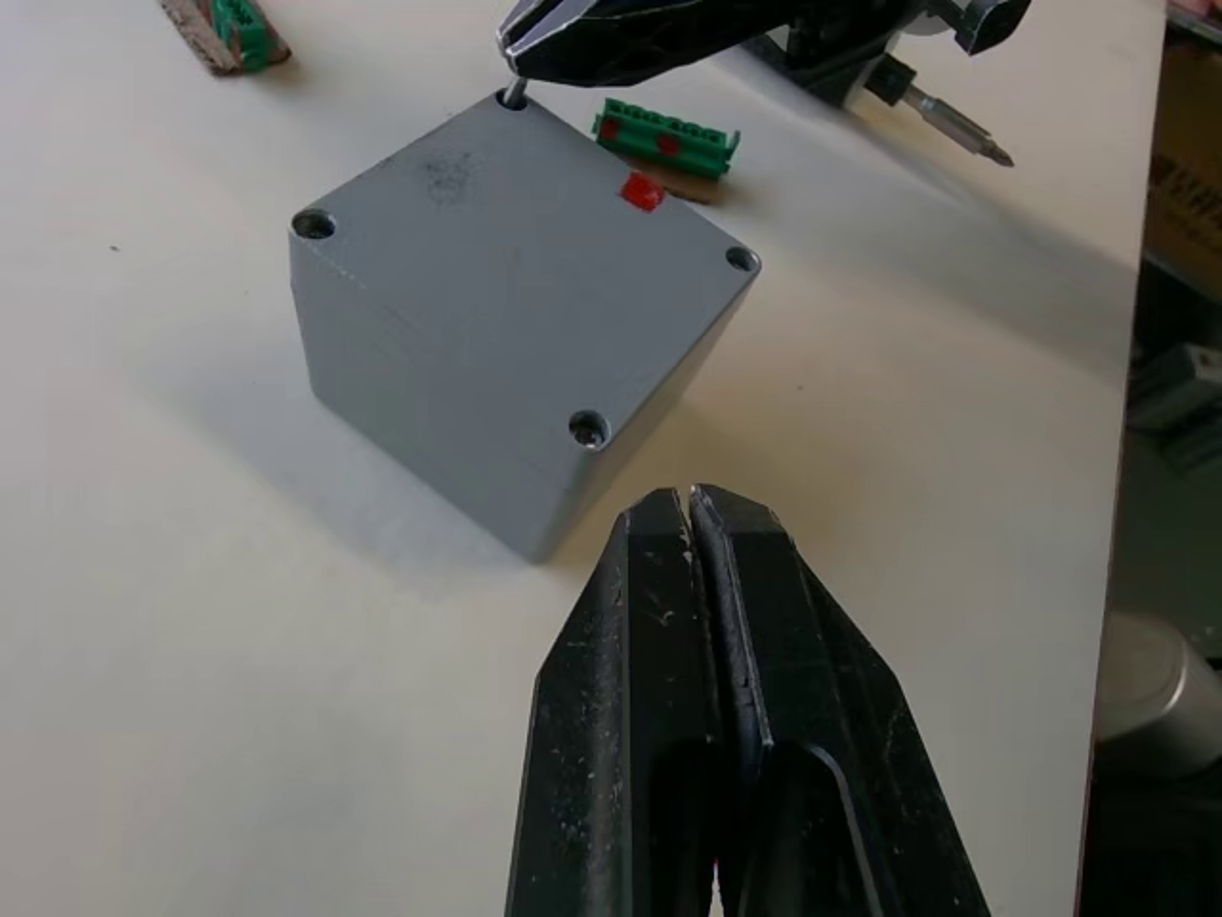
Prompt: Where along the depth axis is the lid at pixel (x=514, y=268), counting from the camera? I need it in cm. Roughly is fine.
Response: About 15 centimeters from the camera.

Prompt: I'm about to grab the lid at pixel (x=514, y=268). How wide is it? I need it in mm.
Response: Roughly 74 millimeters.

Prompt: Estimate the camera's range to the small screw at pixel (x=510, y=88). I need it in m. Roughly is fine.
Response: 0.18 meters.

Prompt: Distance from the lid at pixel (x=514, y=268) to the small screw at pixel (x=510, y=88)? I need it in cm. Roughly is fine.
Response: Approximately 6 centimeters.

